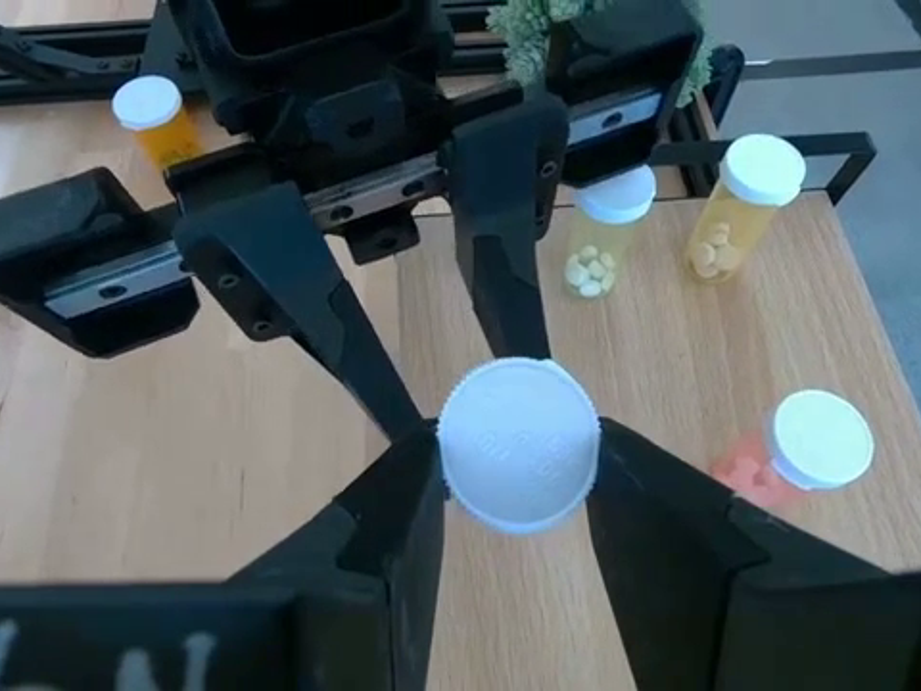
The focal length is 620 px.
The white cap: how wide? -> The real-world width of the white cap is close to 26 mm.
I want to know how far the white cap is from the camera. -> The range from the camera to the white cap is 88 mm.
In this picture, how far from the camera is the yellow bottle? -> From the viewpoint of this photo, the yellow bottle is 220 mm away.
